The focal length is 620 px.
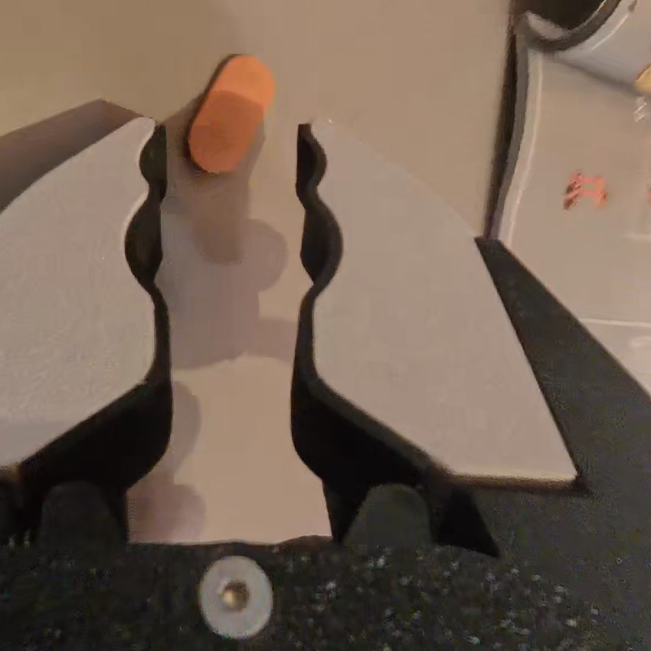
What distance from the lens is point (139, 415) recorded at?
0.238ft

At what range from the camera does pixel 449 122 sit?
0.197 meters

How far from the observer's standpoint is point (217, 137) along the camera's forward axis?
5.67 inches

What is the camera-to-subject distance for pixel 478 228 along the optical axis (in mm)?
216

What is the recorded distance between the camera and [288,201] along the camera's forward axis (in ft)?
0.543

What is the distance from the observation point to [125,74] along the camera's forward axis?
12.9 cm

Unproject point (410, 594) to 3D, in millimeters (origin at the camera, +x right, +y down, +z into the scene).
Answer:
(6, 20, 59)

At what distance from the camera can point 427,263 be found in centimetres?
9.3

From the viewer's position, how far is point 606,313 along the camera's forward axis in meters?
0.267

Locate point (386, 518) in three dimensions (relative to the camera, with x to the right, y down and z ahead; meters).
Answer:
(0.005, 0.017, 0.066)
